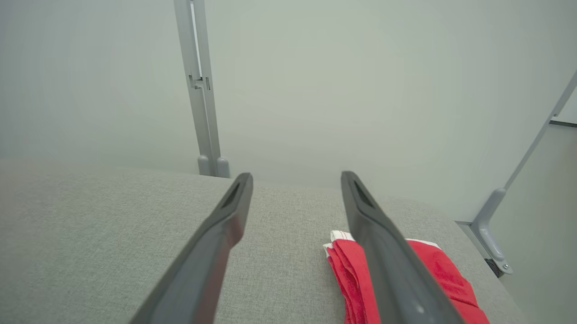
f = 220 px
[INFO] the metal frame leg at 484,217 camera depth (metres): 0.748
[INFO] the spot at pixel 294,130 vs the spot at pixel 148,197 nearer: spot at pixel 148,197
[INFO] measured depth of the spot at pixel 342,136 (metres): 0.682
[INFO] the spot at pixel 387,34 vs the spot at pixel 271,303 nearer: spot at pixel 271,303
